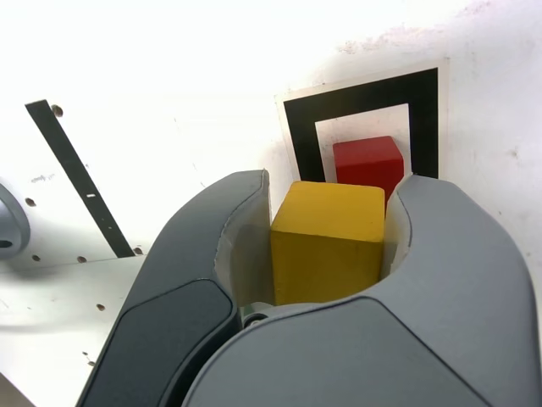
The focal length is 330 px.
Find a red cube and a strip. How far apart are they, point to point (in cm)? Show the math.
Red cube: at (369, 161), depth ≈ 19.9 cm
Strip: at (42, 114), depth ≈ 24.9 cm
Offset across the image ≈ 23.6 cm
Depth offset = 24.9 - 19.9 = 5.0 cm
Distance = √(offset across the image² + depth offset²) = √(23.6² + 5.0²) = 24.1 cm
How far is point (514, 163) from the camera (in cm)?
22.5
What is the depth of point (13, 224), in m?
0.296
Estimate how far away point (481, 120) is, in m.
0.214
